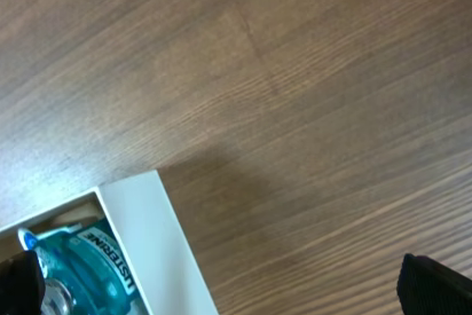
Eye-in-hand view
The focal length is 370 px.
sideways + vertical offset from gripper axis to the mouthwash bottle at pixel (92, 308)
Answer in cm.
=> Left 8.7 centimeters and down 12.3 centimeters
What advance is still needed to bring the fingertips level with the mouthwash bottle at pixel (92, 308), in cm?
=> 9.2 centimeters
